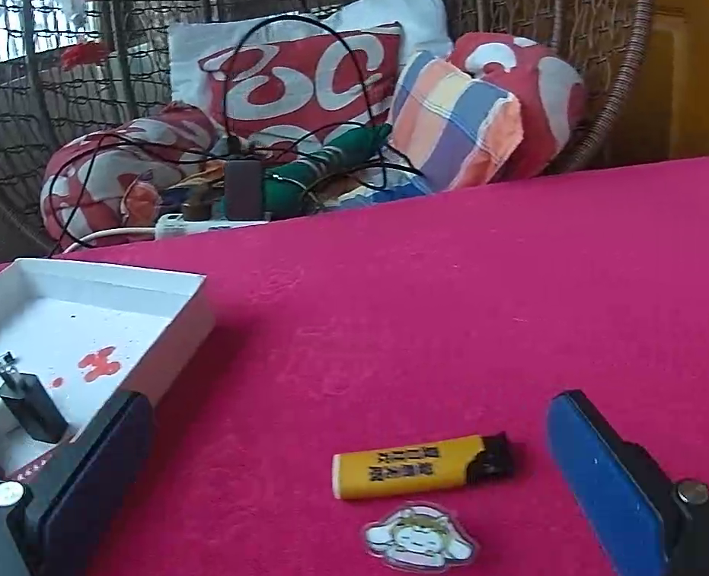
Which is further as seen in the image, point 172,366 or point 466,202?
point 466,202

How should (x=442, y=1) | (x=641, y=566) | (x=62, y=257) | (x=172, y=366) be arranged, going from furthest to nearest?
(x=442, y=1), (x=62, y=257), (x=172, y=366), (x=641, y=566)

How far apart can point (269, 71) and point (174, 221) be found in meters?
0.438

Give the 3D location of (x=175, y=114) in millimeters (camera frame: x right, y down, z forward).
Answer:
(-313, -299, 736)

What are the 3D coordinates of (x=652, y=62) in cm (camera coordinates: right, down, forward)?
(45.1, -32.9, 53.9)

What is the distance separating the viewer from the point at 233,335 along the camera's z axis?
314 mm

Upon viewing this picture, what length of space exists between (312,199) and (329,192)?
0.164ft

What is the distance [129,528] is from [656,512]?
22.3cm

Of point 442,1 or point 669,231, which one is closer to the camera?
point 669,231

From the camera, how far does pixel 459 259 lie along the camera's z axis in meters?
0.344

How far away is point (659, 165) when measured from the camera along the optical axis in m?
0.416

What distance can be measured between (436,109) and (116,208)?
1.309 feet

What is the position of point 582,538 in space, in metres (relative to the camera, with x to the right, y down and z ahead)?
(0.093, 0.105, 0.157)

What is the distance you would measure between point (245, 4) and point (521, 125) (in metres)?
0.806

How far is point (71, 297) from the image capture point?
1.212 feet

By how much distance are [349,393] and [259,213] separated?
0.275 metres

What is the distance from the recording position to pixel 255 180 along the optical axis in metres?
0.459

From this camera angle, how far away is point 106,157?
1.666ft

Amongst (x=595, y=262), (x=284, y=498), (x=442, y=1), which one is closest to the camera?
(x=284, y=498)

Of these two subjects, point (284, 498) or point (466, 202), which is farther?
point (466, 202)

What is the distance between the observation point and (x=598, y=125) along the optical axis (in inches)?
16.78

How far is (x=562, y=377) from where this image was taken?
23.2 cm

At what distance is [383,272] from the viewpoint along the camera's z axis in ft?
1.137
